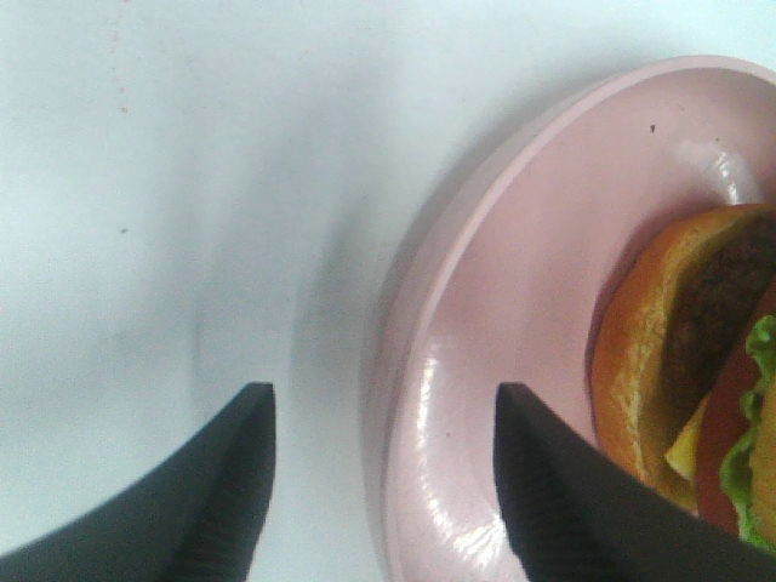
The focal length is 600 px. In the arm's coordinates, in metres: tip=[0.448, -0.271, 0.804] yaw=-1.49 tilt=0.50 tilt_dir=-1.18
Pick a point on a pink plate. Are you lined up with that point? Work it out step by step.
Pink plate: pixel (507, 281)
Spot straight below the gripper: (301, 347)
Error right in the picture ≈ 0.065 m
Error up in the picture ≈ 0.013 m
Picture right, in the arm's axes = (cos(yaw), sin(yaw)) = (cos(-1.49), sin(-1.49)) = (0.081, -0.997)
Picture up, in the arm's axes = (-sin(yaw), cos(yaw)) = (0.997, 0.081)
Move = error right × picture right + error up × picture up = 0.065 × (0.081, -0.997) + 0.013 × (0.997, 0.081) = (0.018, -0.064) m
New position = tip + move = (0.448, -0.271) + (0.018, -0.064) = (0.466, -0.335) m
Length of the move = √(0.018² + (-0.064)²) = 0.066 m
Lined up (within 0.02 m)? 0.066 ≥ 0.02, so no
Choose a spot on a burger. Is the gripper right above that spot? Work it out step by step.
Burger: pixel (683, 370)
Spot straight below the gripper: (301, 347)
Error right in the picture ≈ 0.103 m
Error up in the picture ≈ -0.010 m
Picture right, in the arm's axes = (cos(yaw), sin(yaw)) = (cos(-1.49), sin(-1.49)) = (0.081, -0.997)
Picture up, in the arm's axes = (-sin(yaw), cos(yaw)) = (0.997, 0.081)
Move = error right × picture right + error up × picture up = 0.103 × (0.081, -0.997) + (-0.010) × (0.997, 0.081) = (-0.002, -0.104) m
New position = tip + move = (0.448, -0.271) + (-0.002, -0.104) = (0.446, -0.375) m
Length of the move = √((-0.002)² + (-0.104)²) = 0.104 m
Lined up (within 0.02 m)? 0.104 ≥ 0.02, so no
